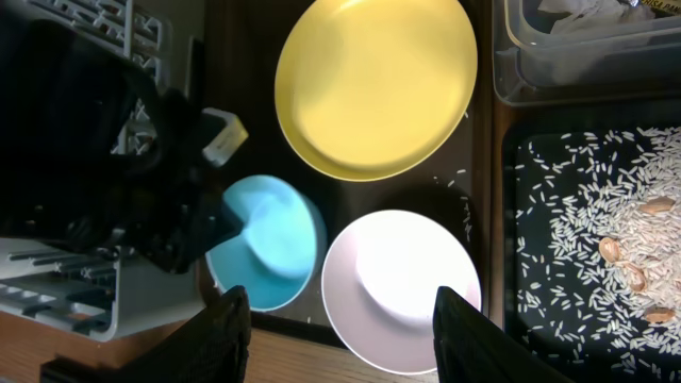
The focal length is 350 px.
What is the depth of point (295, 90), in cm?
34.8
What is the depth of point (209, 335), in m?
0.074
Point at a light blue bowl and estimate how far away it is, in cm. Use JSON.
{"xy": [268, 261], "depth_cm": 35.9}
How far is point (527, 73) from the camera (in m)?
0.263
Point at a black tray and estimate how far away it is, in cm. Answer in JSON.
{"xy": [540, 129], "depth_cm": 25.9}
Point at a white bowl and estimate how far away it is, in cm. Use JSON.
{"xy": [396, 256], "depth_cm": 29.8}
